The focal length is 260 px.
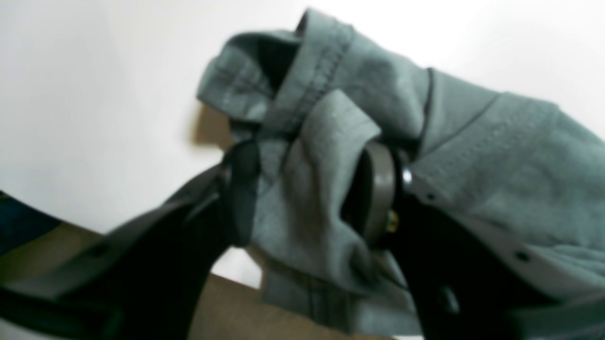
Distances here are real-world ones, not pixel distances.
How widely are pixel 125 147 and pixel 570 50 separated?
214mm

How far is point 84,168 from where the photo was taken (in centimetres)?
12.0

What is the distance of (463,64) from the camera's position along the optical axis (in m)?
0.119

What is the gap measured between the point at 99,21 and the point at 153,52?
0.086 ft

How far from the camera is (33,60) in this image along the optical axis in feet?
0.367

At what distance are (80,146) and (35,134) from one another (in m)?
0.021

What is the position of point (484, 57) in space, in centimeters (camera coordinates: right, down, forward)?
(8.2, -5.4, 11.9)

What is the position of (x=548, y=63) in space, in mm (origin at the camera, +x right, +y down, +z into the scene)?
(114, -52, 120)

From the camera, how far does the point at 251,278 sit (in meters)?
0.127

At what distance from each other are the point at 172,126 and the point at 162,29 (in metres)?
0.042

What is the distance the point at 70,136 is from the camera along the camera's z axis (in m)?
0.117

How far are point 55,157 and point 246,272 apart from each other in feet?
0.345

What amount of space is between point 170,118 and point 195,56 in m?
0.030

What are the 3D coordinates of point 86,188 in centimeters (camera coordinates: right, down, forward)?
(-10.6, 0.8, 12.2)

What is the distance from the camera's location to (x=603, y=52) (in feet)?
0.389

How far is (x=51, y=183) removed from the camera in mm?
121

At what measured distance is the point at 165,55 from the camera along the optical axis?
11.3cm

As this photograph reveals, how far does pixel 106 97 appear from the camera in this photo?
4.53 inches
